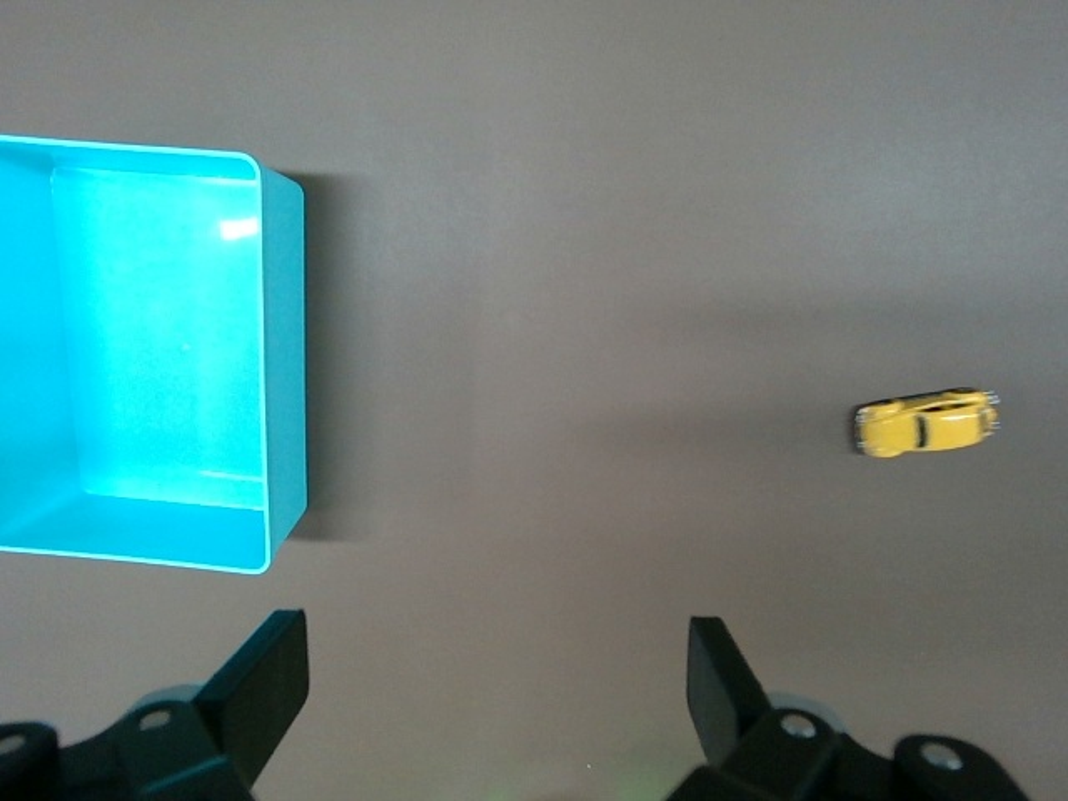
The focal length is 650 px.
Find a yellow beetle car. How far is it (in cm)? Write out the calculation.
Location: (952, 418)
Endpoints: (855, 433), (997, 412)
Span in the image = sqrt((997 - 855)^2 + (433 - 412)^2) = 144 px
Actual span ≈ 11.8 cm
Distance = focal length * actual span / span in the image = 650 * 11.8 / 144 = 53.3 cm
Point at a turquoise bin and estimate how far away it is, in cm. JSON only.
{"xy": [154, 259], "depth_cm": 56.5}
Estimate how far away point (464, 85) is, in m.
0.522
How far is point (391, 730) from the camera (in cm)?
66.5
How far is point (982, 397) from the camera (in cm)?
54.0
